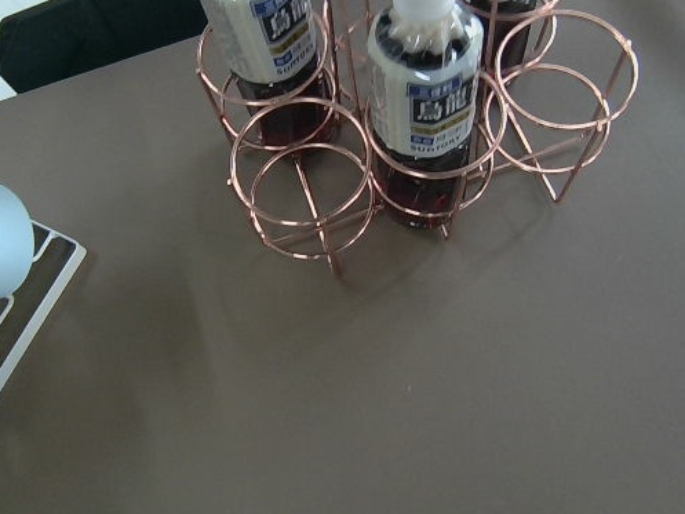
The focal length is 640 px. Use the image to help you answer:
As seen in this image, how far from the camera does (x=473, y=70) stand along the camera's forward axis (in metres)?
0.334

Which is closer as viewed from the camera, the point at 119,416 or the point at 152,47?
the point at 119,416

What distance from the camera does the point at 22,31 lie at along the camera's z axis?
1.760 feet

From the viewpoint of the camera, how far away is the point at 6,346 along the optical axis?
18.69 inches

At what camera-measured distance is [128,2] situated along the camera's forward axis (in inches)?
21.65

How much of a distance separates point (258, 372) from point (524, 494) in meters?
0.196

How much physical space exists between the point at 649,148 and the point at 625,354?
167 millimetres

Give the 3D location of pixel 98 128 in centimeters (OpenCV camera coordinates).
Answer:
(-20.5, -10.8, 53.7)

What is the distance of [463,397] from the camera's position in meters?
0.445

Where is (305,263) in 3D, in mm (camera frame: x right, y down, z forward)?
(-28, 5, 484)

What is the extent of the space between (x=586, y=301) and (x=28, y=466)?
1.342 ft

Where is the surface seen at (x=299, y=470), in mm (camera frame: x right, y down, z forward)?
(-29, 144, 437)

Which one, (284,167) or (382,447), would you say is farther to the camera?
(284,167)

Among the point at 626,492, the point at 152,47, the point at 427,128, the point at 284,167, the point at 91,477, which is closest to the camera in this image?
the point at 427,128

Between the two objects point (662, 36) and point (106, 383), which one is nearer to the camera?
point (106, 383)

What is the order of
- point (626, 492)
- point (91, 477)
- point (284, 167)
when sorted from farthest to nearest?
point (284, 167) > point (91, 477) > point (626, 492)

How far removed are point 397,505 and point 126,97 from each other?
391 millimetres

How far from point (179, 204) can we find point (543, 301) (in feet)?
0.942

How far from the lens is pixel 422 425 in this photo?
0.440 m

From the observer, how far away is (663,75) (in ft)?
1.694

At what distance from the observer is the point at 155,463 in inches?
17.51

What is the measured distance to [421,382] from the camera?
45.0cm

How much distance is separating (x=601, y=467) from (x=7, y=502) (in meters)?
0.400
